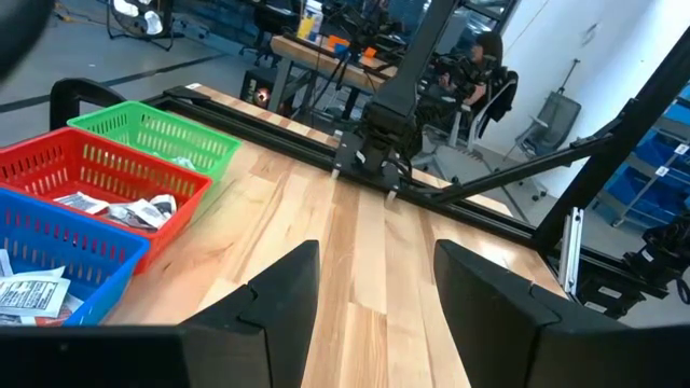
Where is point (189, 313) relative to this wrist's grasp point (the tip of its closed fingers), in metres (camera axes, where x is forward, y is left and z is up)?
(0.181, 0.142, -0.078)

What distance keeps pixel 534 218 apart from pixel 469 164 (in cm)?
82.2

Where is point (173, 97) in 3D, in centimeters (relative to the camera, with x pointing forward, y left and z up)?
(60.5, 30.4, 17.4)

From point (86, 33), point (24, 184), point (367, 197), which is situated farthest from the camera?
point (86, 33)

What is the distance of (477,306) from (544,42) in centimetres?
452.7

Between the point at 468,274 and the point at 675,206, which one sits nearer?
the point at 468,274

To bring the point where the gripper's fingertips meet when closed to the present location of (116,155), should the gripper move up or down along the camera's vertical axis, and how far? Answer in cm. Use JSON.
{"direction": "up", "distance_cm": 6.2}

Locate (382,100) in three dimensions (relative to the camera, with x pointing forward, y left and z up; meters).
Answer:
(0.569, -0.057, 0.157)

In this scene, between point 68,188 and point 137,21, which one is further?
point 137,21

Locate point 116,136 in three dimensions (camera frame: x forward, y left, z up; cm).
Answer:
(43.4, 28.8, 7.6)

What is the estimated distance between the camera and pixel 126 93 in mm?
2522

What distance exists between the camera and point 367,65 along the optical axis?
1902mm

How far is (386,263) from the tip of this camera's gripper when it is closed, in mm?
352

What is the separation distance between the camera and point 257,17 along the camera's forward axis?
361.0 cm

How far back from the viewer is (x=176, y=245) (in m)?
0.348

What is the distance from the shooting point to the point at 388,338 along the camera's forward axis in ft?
1.130

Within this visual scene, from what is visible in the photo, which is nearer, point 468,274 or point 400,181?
point 468,274

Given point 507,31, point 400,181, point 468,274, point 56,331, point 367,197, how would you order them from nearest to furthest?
point 56,331, point 468,274, point 367,197, point 400,181, point 507,31

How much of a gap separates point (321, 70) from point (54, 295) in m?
1.741

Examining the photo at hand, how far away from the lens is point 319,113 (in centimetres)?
295.9

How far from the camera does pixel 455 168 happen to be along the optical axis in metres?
3.413

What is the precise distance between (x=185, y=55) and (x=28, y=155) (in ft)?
13.225

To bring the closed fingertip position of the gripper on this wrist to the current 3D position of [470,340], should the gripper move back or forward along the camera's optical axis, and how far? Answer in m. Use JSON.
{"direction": "back", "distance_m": 0.027}

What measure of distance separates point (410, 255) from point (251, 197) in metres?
0.232

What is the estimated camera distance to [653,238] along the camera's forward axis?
0.679 m

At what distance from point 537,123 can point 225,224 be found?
13.297 ft

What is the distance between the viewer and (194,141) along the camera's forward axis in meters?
0.466
